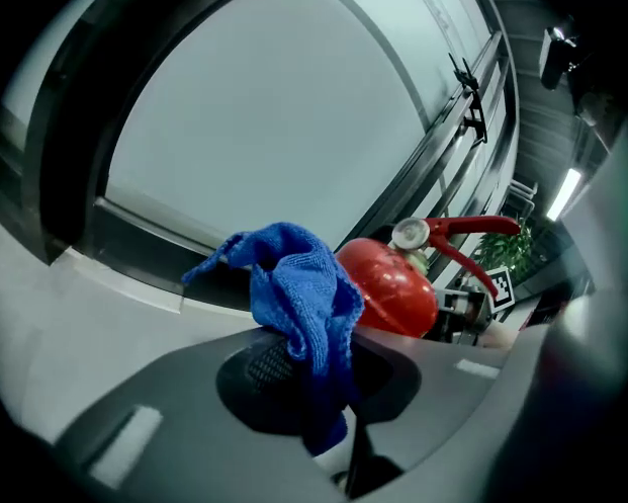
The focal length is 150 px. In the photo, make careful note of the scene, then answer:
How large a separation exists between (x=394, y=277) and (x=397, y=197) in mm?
348

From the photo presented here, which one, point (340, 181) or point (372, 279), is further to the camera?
point (340, 181)

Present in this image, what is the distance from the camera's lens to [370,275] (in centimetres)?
11.0

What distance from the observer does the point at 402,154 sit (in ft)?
1.214

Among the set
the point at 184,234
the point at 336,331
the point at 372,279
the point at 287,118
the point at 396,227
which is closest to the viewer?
the point at 336,331

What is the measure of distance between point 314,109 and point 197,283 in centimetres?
48.1

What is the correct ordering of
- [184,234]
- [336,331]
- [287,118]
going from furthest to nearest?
1. [184,234]
2. [287,118]
3. [336,331]

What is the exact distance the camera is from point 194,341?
271 millimetres

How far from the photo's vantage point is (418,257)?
12.8 cm

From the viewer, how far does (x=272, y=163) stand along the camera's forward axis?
0.271 m

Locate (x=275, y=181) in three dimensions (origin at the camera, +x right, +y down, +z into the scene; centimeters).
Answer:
(-8.0, -14.6, 29.5)

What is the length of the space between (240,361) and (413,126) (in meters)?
0.600

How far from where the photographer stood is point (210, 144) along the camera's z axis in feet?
0.675

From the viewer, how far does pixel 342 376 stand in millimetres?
72

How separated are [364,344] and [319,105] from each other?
37.6 cm

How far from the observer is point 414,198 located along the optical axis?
19.15 inches

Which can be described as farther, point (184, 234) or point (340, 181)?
point (340, 181)

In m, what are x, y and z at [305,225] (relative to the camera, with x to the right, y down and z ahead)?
(-0.021, -0.068, 0.386)

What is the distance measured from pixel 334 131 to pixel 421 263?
313 mm

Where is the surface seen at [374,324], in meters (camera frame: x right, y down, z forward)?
(0.048, 0.058, 0.110)

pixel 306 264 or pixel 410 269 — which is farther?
pixel 410 269

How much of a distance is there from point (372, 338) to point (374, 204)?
1.386ft

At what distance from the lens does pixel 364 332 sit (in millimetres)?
80
